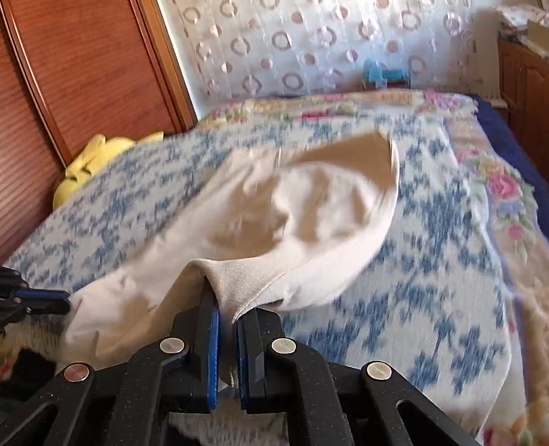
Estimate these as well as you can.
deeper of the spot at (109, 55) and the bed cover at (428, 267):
spot at (109, 55)
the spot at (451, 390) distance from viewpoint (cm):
17
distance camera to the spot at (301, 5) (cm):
172
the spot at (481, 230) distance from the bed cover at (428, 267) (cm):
9
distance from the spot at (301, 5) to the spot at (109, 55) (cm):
137
